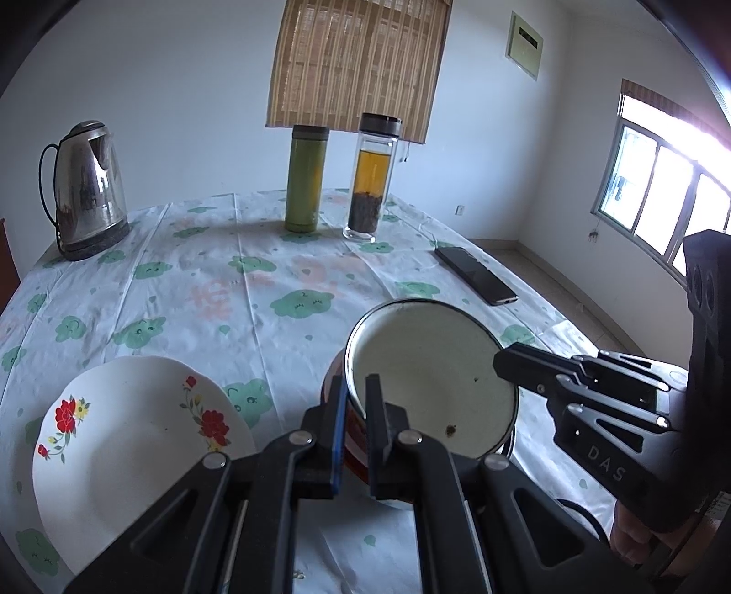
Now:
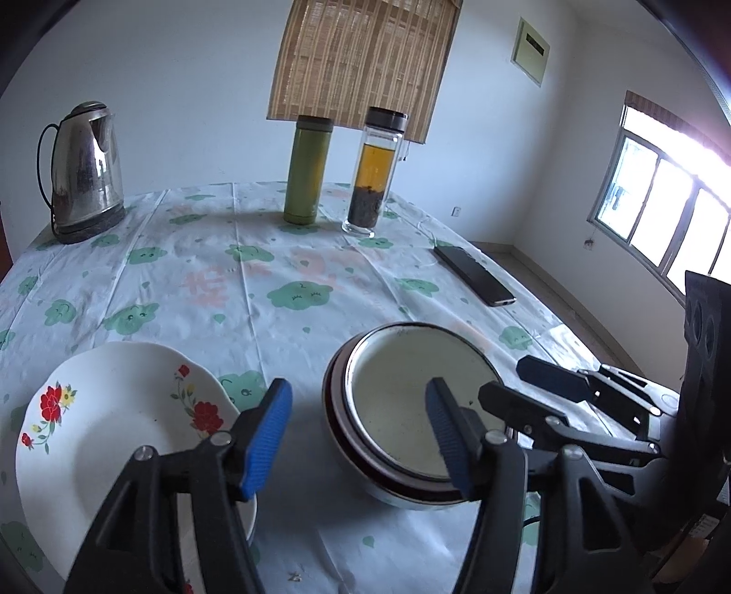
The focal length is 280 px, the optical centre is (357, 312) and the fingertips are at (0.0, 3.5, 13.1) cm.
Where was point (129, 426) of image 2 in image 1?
[141, 436]
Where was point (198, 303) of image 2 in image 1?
[203, 316]
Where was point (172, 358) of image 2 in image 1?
[180, 370]
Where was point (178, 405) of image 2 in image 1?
[186, 414]
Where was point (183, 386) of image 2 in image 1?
[191, 396]
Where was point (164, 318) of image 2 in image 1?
[171, 332]
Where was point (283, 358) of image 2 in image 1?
[287, 367]
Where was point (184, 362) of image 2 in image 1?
[191, 374]
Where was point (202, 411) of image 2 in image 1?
[209, 420]
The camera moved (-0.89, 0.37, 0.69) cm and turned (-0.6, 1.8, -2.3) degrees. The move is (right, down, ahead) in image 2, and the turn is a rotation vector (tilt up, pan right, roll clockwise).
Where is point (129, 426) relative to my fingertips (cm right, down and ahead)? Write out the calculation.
Same point in image 1: (141, 436)
Lens distortion: too large to triangulate
Depth by eye ≈ 13.6 cm
Right of the camera ≈ -16.2 cm
Down from the camera ≈ 8.1 cm
Offset = (right, down, depth) - fingertips = (-16.2, 8.1, 13.6) - (0.0, 3.5, 13.1) = (-16.2, 4.6, 0.5) cm
Would the fingertips close on that exact spot? no
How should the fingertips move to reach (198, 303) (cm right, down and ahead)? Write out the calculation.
Same point in image 1: (203, 316)
Lens distortion: too large to triangulate
Depth by eye ≈ 25.5 cm
Right of the camera ≈ -16.3 cm
Down from the camera ≈ -0.9 cm
Offset = (right, down, depth) - fingertips = (-16.3, -0.9, 25.5) - (0.0, 3.5, 13.1) = (-16.3, -4.4, 12.4) cm
Would the fingertips close on that exact spot? no
